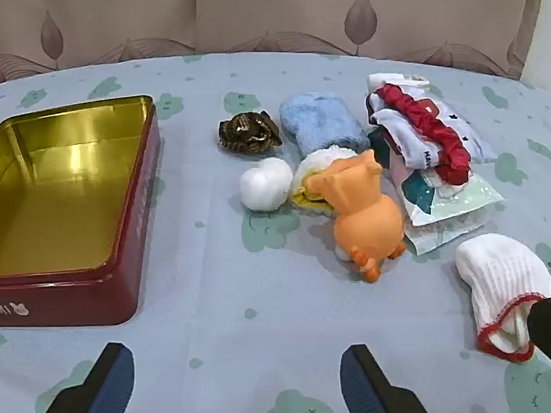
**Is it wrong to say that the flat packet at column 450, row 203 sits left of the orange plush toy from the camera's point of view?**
yes

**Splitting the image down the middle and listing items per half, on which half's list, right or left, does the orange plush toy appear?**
right

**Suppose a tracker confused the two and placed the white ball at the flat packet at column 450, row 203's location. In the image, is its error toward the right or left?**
right

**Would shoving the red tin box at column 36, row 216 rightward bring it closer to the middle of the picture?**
yes

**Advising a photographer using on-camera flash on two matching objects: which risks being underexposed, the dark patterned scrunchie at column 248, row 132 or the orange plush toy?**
the dark patterned scrunchie

